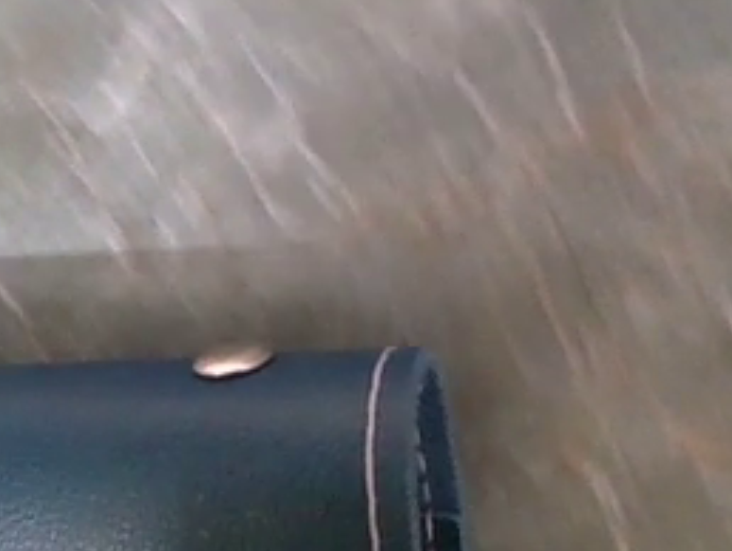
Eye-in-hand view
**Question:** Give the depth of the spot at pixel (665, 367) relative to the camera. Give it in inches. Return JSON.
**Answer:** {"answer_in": 3.6}

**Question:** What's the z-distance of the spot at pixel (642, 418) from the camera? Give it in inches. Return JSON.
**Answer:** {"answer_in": 3.7}

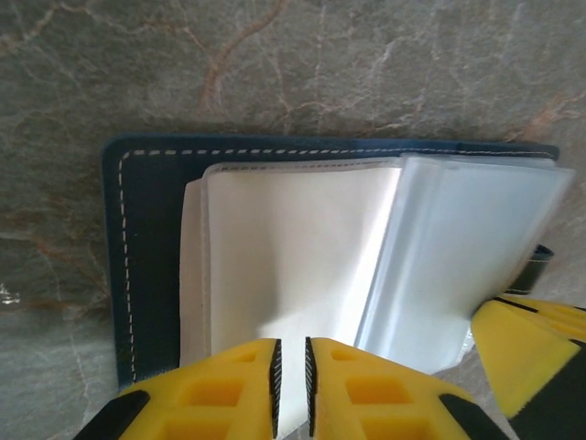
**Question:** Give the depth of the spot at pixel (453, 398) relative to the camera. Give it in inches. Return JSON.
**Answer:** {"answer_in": 2.4}

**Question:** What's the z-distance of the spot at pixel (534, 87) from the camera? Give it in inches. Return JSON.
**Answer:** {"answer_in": 4.9}

